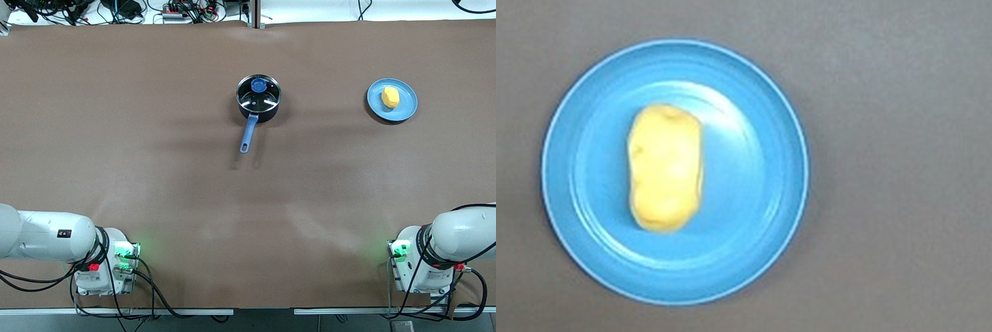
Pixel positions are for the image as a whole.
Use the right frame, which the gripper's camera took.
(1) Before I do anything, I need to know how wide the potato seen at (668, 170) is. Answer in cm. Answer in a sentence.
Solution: Side to side, the width of the potato seen at (668, 170) is about 5.2 cm.
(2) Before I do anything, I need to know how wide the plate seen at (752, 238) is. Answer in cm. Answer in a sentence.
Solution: Side to side, the width of the plate seen at (752, 238) is about 19.9 cm.
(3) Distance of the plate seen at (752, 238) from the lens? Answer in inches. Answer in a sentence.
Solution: The plate seen at (752, 238) appears at a camera distance of 24.4 in.
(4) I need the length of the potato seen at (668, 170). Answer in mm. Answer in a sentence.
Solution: The longest measurement of the potato seen at (668, 170) is around 90 mm.
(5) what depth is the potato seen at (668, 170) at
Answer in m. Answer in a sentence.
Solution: From the viewpoint of this photo, the potato seen at (668, 170) is 0.570 m away.
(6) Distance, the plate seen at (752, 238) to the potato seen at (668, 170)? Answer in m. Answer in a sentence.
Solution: The segment joining the plate seen at (752, 238) and the potato seen at (668, 170) has a length of 0.094 m.
